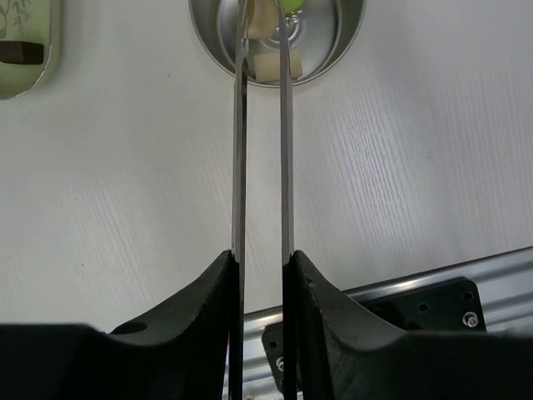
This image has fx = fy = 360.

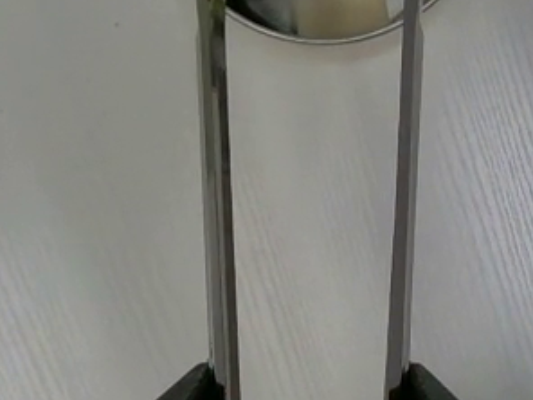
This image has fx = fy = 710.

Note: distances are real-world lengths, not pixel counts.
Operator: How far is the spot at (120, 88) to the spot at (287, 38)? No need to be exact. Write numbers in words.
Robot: nine centimetres
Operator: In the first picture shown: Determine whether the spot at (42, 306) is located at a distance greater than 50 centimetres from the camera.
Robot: no
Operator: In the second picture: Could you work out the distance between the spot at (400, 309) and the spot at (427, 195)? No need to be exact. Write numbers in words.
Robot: five centimetres
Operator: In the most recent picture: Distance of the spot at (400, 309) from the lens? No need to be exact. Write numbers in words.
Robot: thirty-one centimetres
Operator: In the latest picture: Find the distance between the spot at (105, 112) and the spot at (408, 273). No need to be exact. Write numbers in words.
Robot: fifteen centimetres
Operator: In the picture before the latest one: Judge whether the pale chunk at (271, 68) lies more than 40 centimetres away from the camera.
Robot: no
